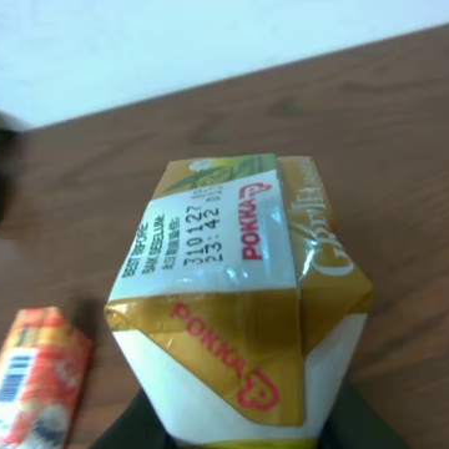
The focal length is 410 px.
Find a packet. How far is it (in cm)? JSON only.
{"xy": [238, 303], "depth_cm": 5.4}
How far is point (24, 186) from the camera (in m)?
0.397
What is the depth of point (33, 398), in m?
0.211
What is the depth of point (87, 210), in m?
0.362
